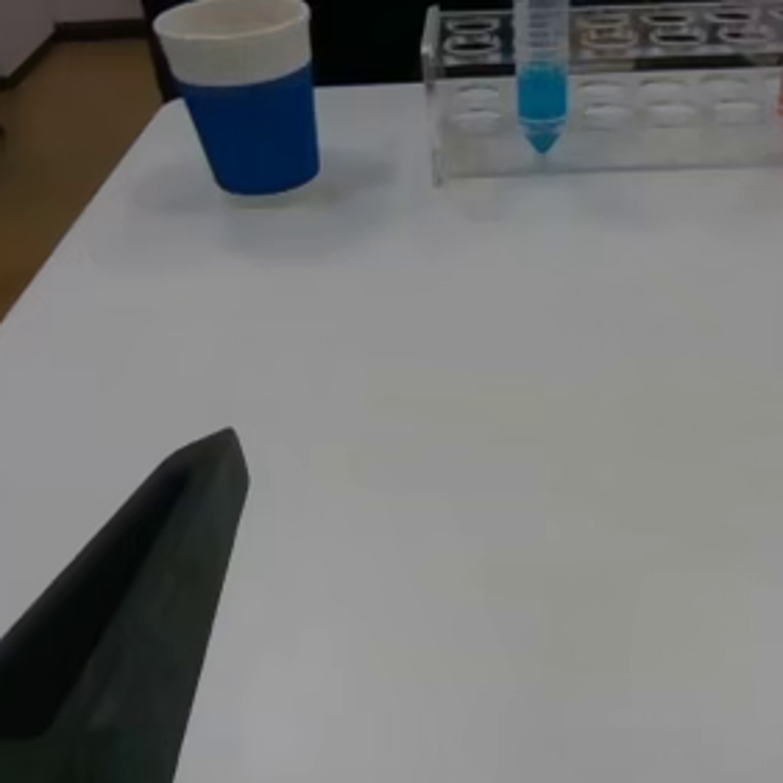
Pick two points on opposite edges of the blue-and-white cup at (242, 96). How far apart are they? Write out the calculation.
True size ~ 6.3 cm
Edge pixels: (184, 100), (309, 92)
Size in the image = sqrt((309 - 184)**2 + (100 - 92)**2) = 125 px
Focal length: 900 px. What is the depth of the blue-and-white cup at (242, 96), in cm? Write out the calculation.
Distance = focal length * true size / size in the image = 900 * 6.3 / 125 = 45.4 cm
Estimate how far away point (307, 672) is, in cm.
26.5
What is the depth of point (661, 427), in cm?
34.4
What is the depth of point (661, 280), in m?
0.425
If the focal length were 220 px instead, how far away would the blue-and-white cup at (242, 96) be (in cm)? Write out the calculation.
Distance = focal length * true size / size in the image = 220 * 6.3 / 125 = 11.1 cm
